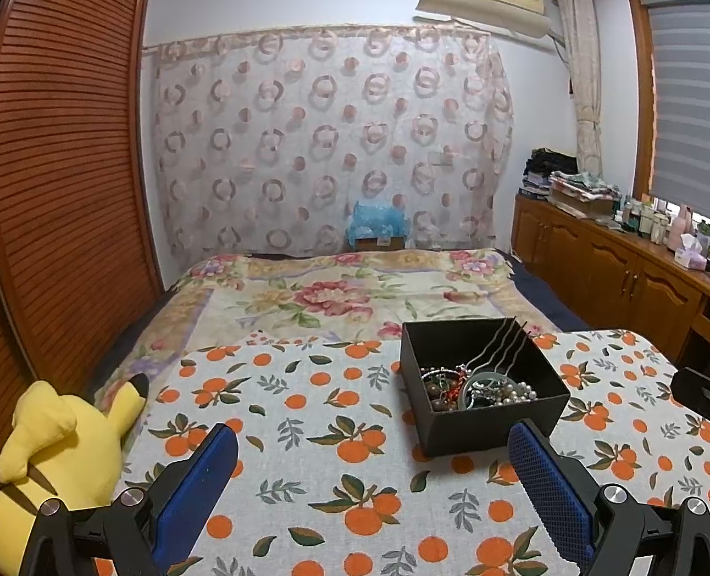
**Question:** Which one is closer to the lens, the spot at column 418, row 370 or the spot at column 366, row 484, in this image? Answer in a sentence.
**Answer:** The spot at column 366, row 484 is the nearer one.

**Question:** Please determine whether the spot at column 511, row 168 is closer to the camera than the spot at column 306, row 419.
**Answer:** No

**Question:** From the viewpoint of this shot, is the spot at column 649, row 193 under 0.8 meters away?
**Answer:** No

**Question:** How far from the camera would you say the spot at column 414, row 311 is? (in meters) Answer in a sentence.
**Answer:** Its depth is about 1.075 meters.

